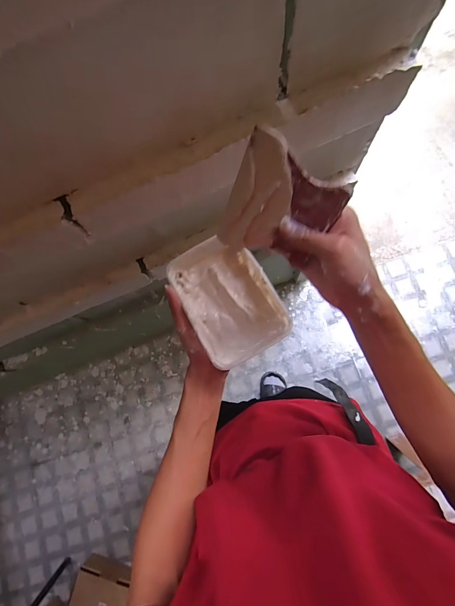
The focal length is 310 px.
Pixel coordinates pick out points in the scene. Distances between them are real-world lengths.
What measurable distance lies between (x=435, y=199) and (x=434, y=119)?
42.3 cm

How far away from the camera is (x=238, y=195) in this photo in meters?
0.31

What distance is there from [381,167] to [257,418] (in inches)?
59.23

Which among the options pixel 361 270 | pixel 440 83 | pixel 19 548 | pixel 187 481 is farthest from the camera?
pixel 440 83

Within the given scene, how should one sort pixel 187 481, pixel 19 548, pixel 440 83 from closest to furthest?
pixel 187 481
pixel 19 548
pixel 440 83

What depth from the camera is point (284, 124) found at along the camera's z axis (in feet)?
1.42

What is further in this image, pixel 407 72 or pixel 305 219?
pixel 407 72

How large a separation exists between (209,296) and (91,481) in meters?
1.43

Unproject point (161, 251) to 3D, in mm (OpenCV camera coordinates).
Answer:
(-154, -120, 710)

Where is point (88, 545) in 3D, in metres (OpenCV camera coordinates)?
(-0.616, 1.082, 1.362)

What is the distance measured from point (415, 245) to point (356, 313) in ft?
4.67

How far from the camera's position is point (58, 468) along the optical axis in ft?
4.78

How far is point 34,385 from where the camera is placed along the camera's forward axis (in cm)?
151.0

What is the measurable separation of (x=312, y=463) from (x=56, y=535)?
163.6 cm

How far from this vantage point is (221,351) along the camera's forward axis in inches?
16.54

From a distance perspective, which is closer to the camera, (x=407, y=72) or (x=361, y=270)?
(x=361, y=270)

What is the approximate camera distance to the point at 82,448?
1.45 meters

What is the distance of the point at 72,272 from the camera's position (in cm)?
64.7

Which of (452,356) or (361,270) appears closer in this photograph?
(361,270)

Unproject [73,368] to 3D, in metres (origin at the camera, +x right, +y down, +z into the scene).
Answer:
(-0.773, 0.331, 1.542)

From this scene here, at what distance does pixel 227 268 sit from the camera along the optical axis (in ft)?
1.47

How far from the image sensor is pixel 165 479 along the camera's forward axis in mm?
379

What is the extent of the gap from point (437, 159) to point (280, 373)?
4.242ft
